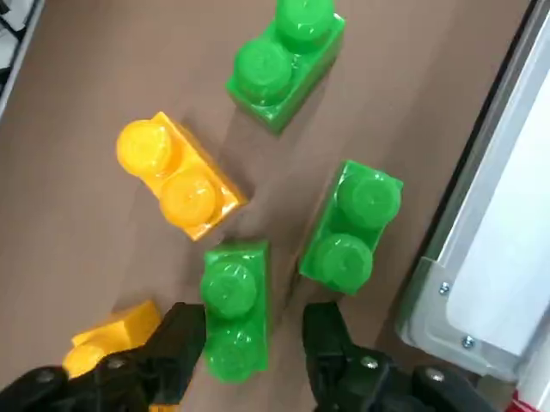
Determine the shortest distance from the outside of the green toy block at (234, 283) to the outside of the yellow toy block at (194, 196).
9 mm
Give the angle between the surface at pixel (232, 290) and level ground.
15°
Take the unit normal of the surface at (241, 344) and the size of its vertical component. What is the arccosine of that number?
34°
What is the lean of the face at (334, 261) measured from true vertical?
82°
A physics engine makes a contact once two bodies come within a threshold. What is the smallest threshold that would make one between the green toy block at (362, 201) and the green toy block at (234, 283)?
16 mm
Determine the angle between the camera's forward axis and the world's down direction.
4°
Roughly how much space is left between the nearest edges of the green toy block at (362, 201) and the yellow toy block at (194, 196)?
38 mm
